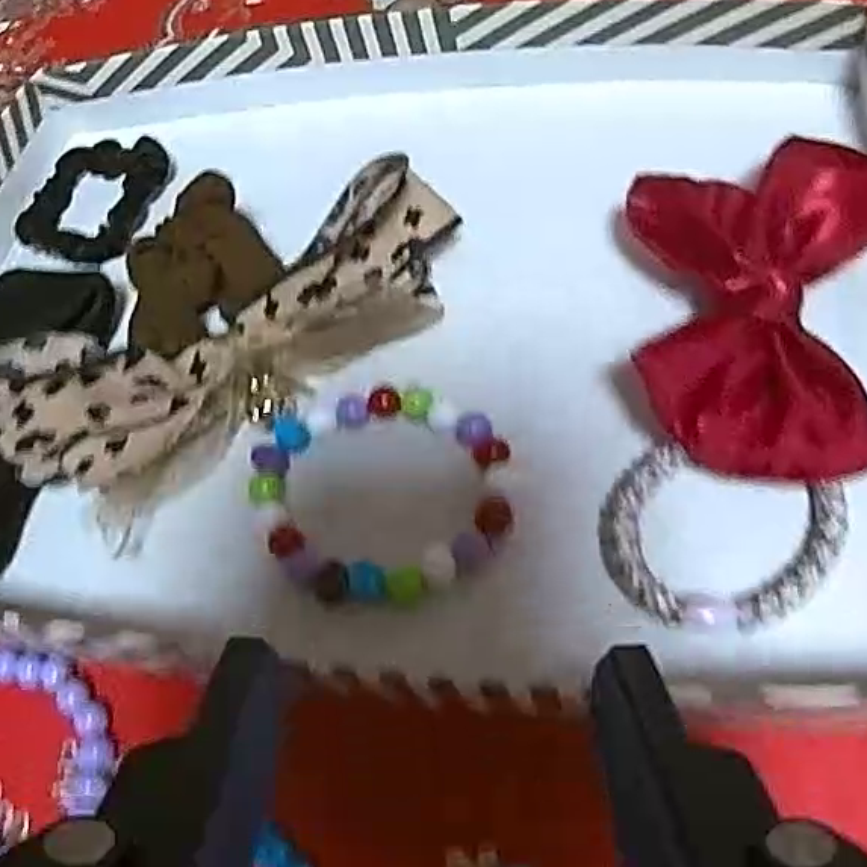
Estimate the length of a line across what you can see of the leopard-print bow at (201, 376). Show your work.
Real size ≈ 13.2 cm
Opposite edges: (15, 470), (428, 264)
Size in pixels = sqrt((428 - 15)^2 + (470 - 264)^2) = 462 px
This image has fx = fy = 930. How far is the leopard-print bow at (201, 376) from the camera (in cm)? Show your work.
Distance = focal length * real size / size in pixels = 930 * 13.2 / 462 = 26.6 cm
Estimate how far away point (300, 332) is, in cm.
26.1
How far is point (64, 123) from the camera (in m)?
0.360
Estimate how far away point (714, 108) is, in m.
0.294
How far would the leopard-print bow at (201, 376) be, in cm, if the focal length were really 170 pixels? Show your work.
Distance = focal length * real size / size in pixels = 170 * 13.2 / 462 = 4.9 cm
